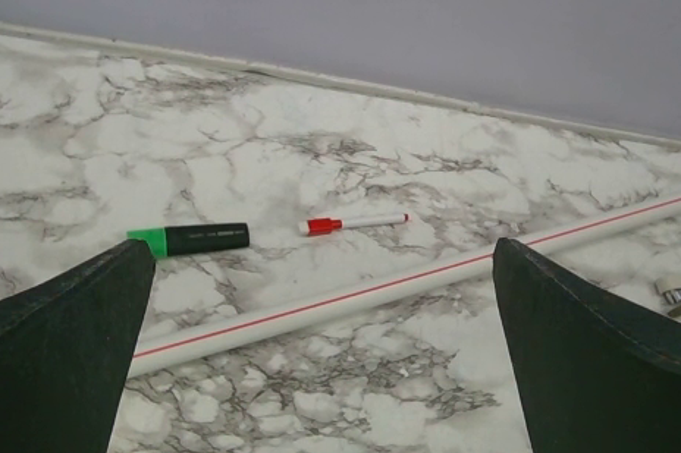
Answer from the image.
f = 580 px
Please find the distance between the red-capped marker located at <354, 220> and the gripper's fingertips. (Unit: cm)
approx. 41.5cm

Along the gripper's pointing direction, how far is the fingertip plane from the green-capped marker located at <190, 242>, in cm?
approx. 20.0cm

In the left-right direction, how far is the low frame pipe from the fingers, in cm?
right 11.6cm

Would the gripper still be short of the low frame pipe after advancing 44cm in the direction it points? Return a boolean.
false

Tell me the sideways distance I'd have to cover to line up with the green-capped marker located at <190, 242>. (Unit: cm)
left 13.2cm

